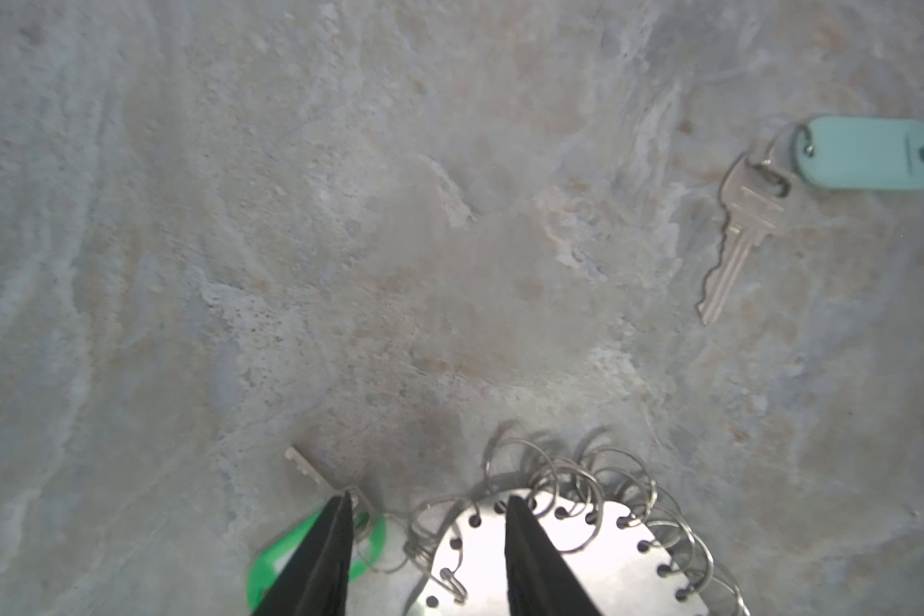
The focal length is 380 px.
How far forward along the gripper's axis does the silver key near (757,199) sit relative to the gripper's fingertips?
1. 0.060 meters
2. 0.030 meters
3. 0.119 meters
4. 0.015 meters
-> 1
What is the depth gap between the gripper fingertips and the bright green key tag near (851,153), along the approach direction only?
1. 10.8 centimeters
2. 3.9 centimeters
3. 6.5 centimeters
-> 3
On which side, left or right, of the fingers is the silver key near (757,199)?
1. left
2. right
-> 2
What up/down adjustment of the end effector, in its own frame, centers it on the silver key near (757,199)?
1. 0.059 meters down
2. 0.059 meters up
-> 2
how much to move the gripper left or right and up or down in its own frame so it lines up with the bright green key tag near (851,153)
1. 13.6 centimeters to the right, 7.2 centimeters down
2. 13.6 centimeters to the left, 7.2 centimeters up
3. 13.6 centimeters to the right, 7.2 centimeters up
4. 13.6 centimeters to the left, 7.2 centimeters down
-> 3
